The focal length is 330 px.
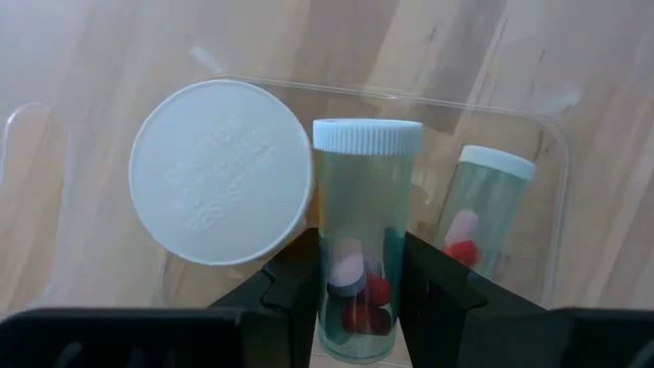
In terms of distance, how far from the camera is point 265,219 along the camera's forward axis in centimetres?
8.1

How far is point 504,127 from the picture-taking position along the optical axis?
14.7cm

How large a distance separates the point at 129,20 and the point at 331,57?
0.313 ft

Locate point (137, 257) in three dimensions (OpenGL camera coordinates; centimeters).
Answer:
(-9.0, -3.3, -15.3)

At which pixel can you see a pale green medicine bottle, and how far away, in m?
(363, 235), 0.079 m

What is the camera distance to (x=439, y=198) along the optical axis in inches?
5.86

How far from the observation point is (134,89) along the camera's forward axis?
5.97 inches

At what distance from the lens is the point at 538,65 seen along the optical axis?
14.6 centimetres

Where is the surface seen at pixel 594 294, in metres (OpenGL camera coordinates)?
(0.120, -0.049, -0.148)

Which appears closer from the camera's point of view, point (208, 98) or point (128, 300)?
point (208, 98)

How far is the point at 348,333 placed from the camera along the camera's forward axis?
0.272 ft

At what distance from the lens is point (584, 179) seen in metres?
0.147

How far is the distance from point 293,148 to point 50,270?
0.498ft

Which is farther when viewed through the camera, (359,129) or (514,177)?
(514,177)

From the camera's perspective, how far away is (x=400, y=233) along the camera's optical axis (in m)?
0.084

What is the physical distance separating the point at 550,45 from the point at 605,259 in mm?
99

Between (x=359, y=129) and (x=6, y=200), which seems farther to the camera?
(x=6, y=200)

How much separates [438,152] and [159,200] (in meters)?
0.114
